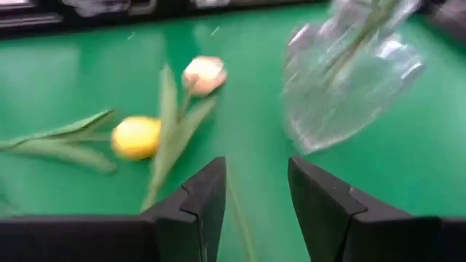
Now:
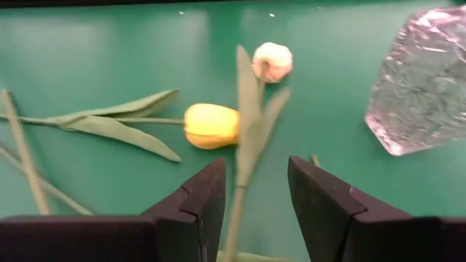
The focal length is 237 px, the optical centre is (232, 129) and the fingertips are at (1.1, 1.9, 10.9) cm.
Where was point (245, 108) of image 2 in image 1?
[164, 120]
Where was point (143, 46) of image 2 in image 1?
[97, 71]
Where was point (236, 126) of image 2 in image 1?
[157, 136]
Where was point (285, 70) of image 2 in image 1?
[215, 83]
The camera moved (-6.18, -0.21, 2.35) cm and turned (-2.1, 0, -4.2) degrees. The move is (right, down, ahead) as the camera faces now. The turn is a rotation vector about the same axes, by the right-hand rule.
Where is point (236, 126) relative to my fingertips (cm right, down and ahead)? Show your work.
Same point in image 1: (157, 136)
Lens distortion: small
Without the rotation = (157, 136) rotated by (2.1, 0, 4.2) degrees = (157, 122)
Parallax in x = 157 - 236 = -79 px
Pixels from centre = 157 - 232 = -75 px
Depth = (focal length * move right - pixels from centre * move ahead) / parallax = (237 * (-6.18) - (-75) * 2.35) / (-79) = (-1464.66 - (-176.25)) / (-79) = -1288.41 / (-79) = 16.3 cm
Right of the camera = (x - centre x) * depth / focal length = (236 - 232) * 16.3 / 237 = 0.3 cm
Down from the camera = (y - centre y) * depth / focal length = (126 - 129) * 16.3 / 237 = -0.2 cm
From the fingertips = (right, down, depth) - fingertips = (0.3, -0.2, 16.3) - (1.1, 1.9, 10.9) = (-0.8, -2.1, 5.4) cm
If I closed now, would that point be between the fingertips? no
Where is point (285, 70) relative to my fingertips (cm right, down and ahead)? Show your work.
Same point in image 1: (215, 83)
Lens distortion: small
Without the rotation = (215, 83) rotated by (2.1, 0, 4.2) degrees = (219, 73)
Parallax in x = 219 - 285 = -66 px
Pixels from centre = 219 - 232 = -13 px
Depth = (focal length * move right - pixels from centre * move ahead) / parallax = (237 * (-6.18) - (-13) * 2.35) / (-66) = (-1464.66 - (-30.55)) / (-66) = -1434.11 / (-66) = 21.7 cm
Right of the camera = (x - centre x) * depth / focal length = (285 - 232) * 21.7 / 237 = 4.9 cm
Down from the camera = (y - centre y) * depth / focal length = (70 - 129) * 21.7 / 237 = -5.4 cm
From the fingertips = (right, down, depth) - fingertips = (4.9, -5.4, 21.7) - (1.1, 1.9, 10.9) = (3.8, -7.3, 10.8) cm
If I closed now, would that point be between the fingertips? no
